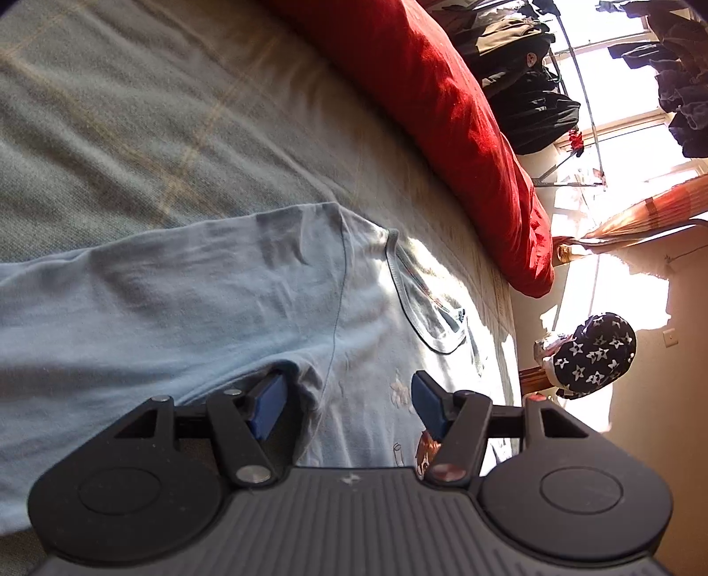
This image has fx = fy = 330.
more distant: the spot at pixel (394, 68) or the spot at pixel (155, 474) = The spot at pixel (394, 68)
far object the spot at pixel (535, 99) vs the spot at pixel (275, 500) = The spot at pixel (535, 99)
depth of the spot at pixel (611, 180) = 1.7 m
the spot at pixel (555, 299) depth estimate = 1.7 m
the spot at pixel (538, 343) depth (from camera) = 1.4 m
